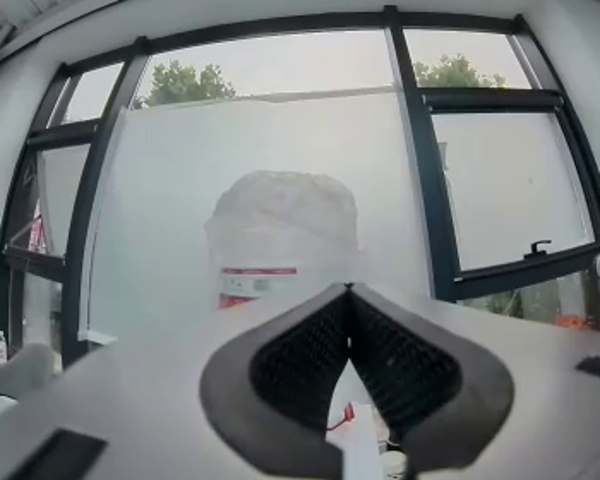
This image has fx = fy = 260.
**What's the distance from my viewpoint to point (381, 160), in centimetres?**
The camera is 103.6 cm from point (381, 160).

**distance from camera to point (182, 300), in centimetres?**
About 114.6 cm.

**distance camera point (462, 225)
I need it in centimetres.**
About 92.2 cm from the camera.

